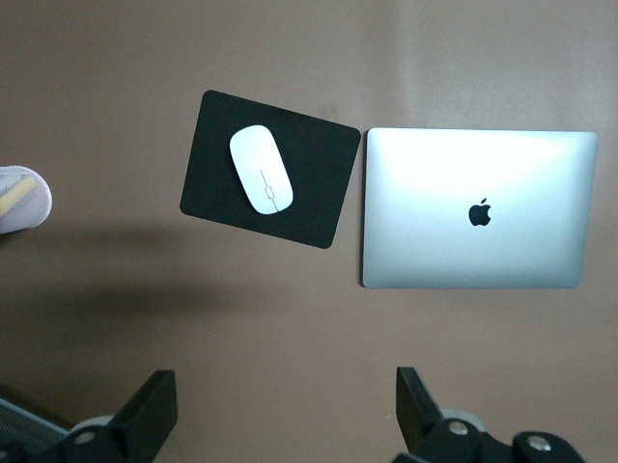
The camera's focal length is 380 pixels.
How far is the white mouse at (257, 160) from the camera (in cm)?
46.9
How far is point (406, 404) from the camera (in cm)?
13.2
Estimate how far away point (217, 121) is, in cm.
47.2
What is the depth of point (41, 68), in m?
0.458
